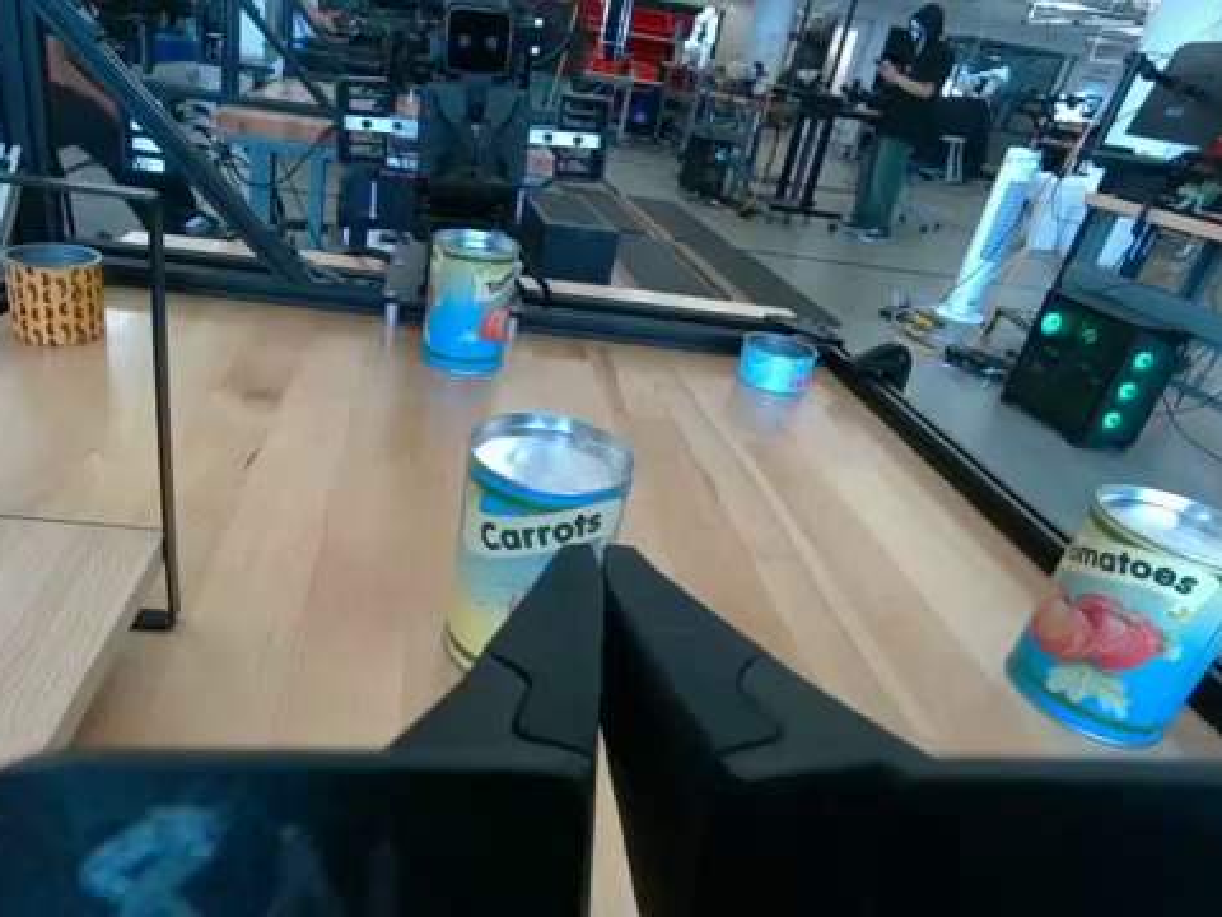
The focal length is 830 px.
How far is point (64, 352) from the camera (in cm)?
58.3
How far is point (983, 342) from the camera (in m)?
4.001
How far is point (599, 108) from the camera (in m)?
0.585
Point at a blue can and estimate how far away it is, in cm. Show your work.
Position in the image: (474, 268)
Edges: (463, 373), (479, 229)
Size in pixels = sqrt((479 - 463)^2 + (373 - 229)^2) = 145 px
True size ≈ 11.1 cm
Distance from the camera = focal length * true size / size in pixels = 830 * 11.1 / 145 = 63.5 cm
